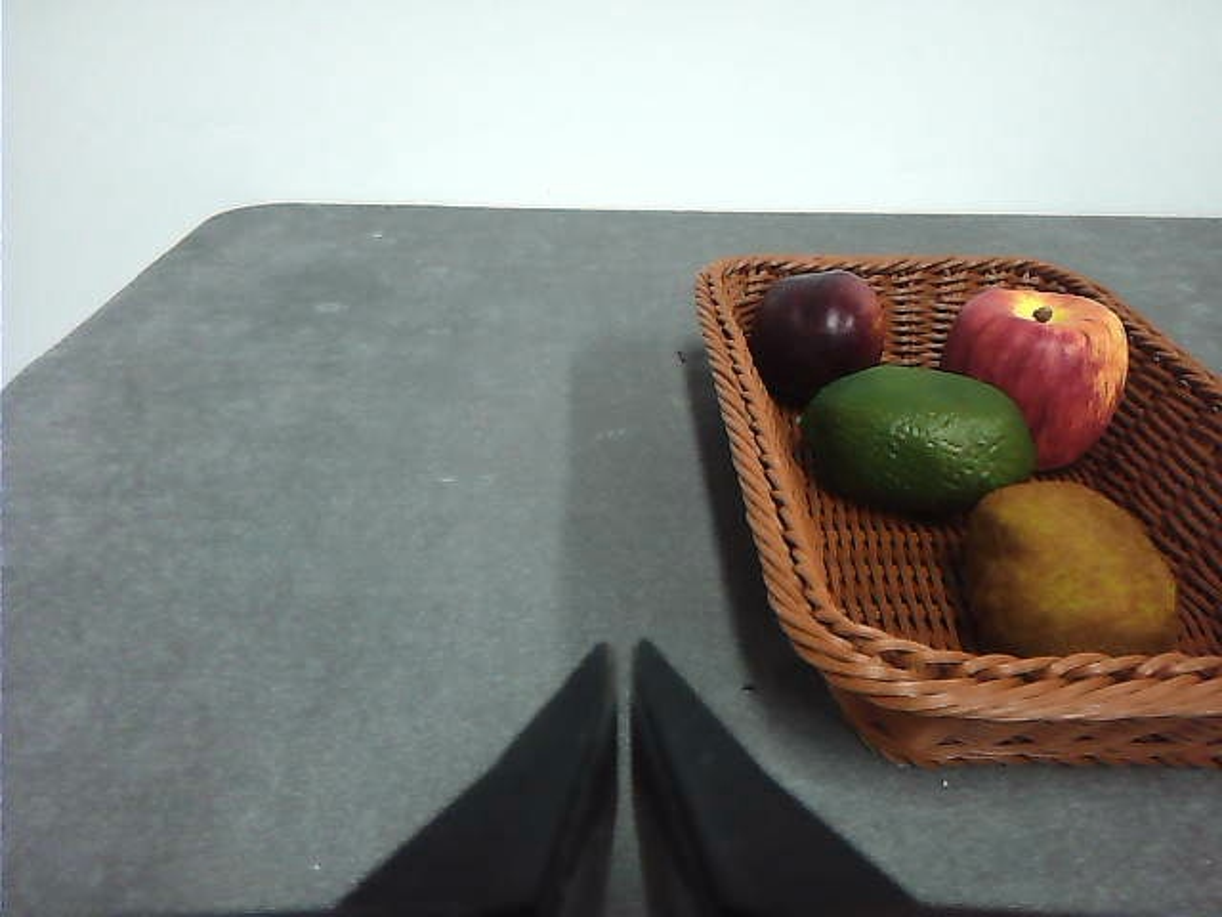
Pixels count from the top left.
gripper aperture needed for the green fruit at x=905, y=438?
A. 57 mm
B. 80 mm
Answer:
A
